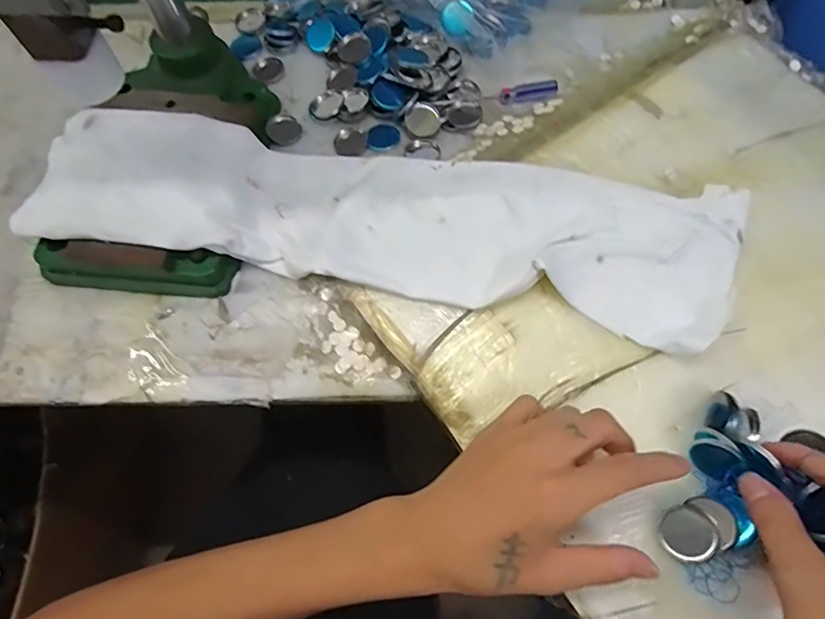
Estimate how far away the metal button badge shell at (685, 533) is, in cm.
30.6
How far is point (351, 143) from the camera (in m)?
0.443
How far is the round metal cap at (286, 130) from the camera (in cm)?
45.3
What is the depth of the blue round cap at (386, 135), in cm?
44.9
